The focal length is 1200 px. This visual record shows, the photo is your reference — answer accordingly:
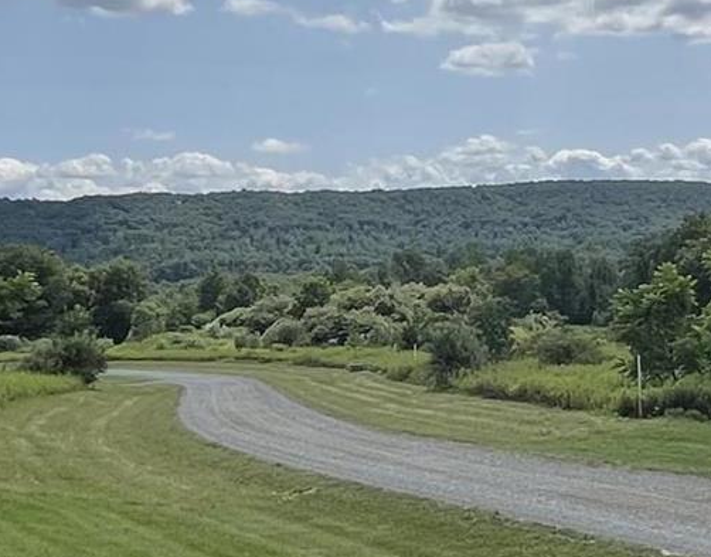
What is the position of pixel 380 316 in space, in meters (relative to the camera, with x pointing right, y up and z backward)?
(1.45, -2.27, -71.96)

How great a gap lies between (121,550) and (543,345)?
3313cm

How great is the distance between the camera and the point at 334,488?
20.1 metres

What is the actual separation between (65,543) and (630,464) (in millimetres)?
11140

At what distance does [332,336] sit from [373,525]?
56.7m

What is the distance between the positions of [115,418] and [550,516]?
71.4 ft

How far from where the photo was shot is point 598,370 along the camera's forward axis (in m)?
36.9

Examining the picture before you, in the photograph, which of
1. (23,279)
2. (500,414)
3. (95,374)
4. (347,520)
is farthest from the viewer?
(95,374)

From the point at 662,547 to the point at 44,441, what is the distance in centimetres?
1920

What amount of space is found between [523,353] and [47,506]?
31.2 m

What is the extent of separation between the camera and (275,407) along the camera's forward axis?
37.8m

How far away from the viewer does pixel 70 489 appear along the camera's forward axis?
20.3 meters

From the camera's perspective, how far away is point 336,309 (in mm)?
75349

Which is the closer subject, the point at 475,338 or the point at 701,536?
the point at 701,536

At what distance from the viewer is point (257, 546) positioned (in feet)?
48.1

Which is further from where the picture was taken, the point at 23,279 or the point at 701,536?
the point at 23,279

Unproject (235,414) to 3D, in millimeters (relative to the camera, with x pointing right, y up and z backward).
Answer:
(-3554, -4019, -35523)

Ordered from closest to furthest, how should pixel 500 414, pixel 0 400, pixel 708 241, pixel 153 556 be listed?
1. pixel 153 556
2. pixel 500 414
3. pixel 0 400
4. pixel 708 241

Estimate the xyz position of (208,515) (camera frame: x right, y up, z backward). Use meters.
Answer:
(-2.16, -3.48, -17.69)

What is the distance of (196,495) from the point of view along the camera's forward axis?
20.5 m

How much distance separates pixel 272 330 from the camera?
7691 cm

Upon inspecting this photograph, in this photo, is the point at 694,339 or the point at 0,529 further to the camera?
the point at 694,339

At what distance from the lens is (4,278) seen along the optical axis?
80.3 ft
